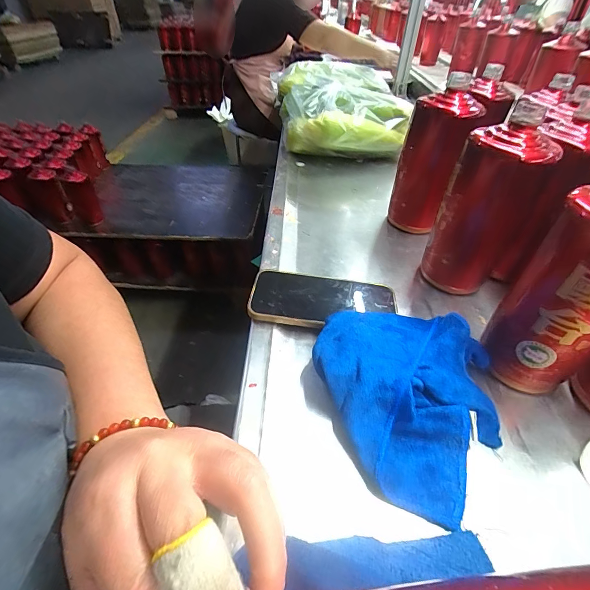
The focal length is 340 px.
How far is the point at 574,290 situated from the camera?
0.24 metres

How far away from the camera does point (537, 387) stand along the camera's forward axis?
30.3 cm

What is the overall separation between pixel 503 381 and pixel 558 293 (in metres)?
0.11

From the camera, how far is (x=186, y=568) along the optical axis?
0.366 ft

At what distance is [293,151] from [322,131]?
0.332 ft

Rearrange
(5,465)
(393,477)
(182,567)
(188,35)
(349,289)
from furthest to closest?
(188,35) → (349,289) → (393,477) → (5,465) → (182,567)

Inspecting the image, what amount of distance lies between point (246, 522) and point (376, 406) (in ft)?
0.51

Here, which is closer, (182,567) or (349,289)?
(182,567)

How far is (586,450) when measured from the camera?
0.853 feet

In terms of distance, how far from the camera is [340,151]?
668mm

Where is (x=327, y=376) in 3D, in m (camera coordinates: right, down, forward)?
(0.027, 0.068, 0.285)

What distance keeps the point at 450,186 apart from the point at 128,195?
1248 mm

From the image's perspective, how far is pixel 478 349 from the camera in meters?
0.32

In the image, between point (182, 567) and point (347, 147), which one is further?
point (347, 147)

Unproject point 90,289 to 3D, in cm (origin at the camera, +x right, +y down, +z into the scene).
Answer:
(-18.2, -0.5, 30.4)

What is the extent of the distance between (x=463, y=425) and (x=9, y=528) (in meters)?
0.28

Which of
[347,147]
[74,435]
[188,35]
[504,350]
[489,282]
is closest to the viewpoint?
[74,435]

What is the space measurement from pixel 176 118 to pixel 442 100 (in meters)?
2.53

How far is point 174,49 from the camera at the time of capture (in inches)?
84.79

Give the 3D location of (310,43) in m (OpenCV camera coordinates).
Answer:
(0.051, -0.813, 1.101)

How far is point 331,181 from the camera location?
0.64 meters

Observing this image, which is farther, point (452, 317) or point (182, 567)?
point (452, 317)

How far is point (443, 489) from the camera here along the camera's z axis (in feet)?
0.81
